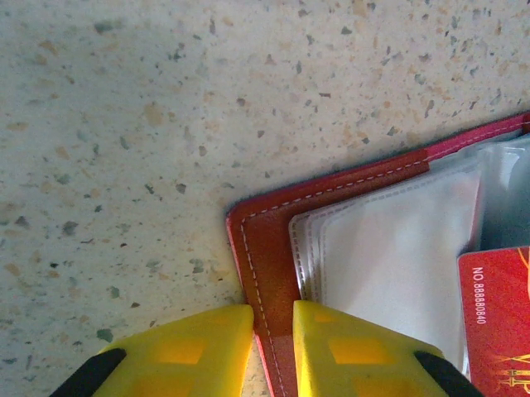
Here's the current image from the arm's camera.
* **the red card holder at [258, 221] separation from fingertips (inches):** 1.3
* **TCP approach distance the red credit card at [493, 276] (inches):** 0.5
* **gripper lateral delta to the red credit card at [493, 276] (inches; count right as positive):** 2.8
